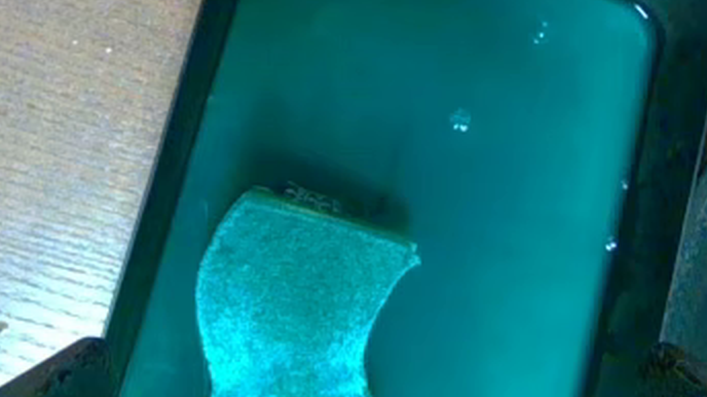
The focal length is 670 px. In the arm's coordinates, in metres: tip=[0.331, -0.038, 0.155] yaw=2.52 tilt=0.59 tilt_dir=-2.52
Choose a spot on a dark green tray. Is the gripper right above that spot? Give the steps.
Dark green tray: pixel (292, 132)
Going straight down, the gripper lands at: (289, 278)
Offset right in the image: about 0.002 m
Offset up in the image: about 0.053 m
Image right, in the arm's axes = (cos(yaw), sin(yaw)) = (cos(2.52), sin(2.52)) = (-0.813, 0.582)
Image up, in the arm's axes = (-sin(yaw), cos(yaw)) = (-0.582, -0.813)
Move = offset right * image right + offset up * image up = 0.002 * (-0.813, 0.582) + 0.053 * (-0.582, -0.813) = (-0.032, -0.042) m
Goal = tip + move = (0.331, -0.038) + (-0.032, -0.042) = (0.299, -0.080) m
Distance to move = sqrt((-0.032)^2 + (-0.042)^2) = 0.053 m
Lined up (within 0.02 m)? 0.053 >= 0.02, so no
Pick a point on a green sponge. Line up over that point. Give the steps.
Green sponge: pixel (301, 270)
Going straight down, the gripper lands at: (289, 278)
Offset right in the image: about 0.003 m
Offset up in the image: about 0.002 m
Image right, in the arm's axes = (cos(yaw), sin(yaw)) = (cos(2.52), sin(2.52)) = (-0.813, 0.582)
Image up, in the arm's axes = (-sin(yaw), cos(yaw)) = (-0.582, -0.813)
Move = offset right * image right + offset up * image up = 0.003 * (-0.813, 0.582) + 0.002 * (-0.582, -0.813) = (-0.004, 0.000) m
Goal = tip + move = (0.331, -0.038) + (-0.004, 0.000) = (0.327, -0.038) m
Distance to move = sqrt((-0.004)^2 + 0.000^2) = 0.004 m
Lined up to begin with (within 0.02 m)? 0.004 < 0.02, so yes
